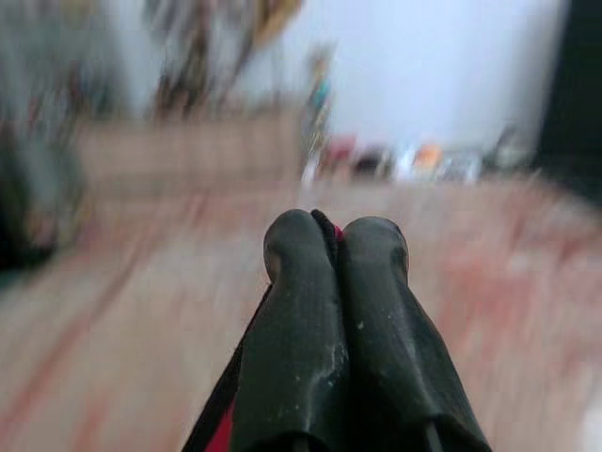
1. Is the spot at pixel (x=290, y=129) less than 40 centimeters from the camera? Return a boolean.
false
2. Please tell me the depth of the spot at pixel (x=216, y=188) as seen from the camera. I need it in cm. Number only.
76.2
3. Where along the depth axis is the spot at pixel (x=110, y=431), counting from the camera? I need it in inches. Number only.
10.2
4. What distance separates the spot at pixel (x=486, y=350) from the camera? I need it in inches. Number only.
12.1
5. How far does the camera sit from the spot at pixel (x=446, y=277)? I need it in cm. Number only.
41.4
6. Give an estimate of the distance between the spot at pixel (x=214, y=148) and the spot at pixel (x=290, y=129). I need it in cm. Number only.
17.3
